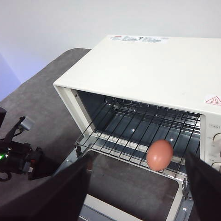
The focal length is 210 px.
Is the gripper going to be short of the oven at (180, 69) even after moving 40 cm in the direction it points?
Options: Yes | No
No
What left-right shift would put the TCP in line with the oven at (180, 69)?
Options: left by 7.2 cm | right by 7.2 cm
right by 7.2 cm
